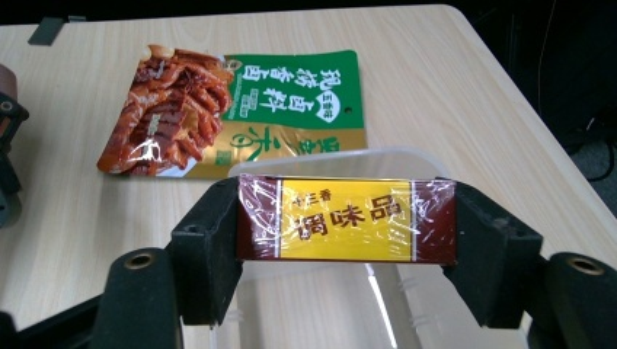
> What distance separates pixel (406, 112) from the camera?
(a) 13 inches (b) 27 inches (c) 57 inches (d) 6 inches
(a) 13 inches
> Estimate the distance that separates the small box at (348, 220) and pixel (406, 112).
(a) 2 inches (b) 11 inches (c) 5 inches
(b) 11 inches
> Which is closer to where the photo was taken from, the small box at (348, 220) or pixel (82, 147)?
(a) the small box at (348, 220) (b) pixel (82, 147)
(a) the small box at (348, 220)
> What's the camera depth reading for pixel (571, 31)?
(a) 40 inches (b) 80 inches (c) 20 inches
(a) 40 inches
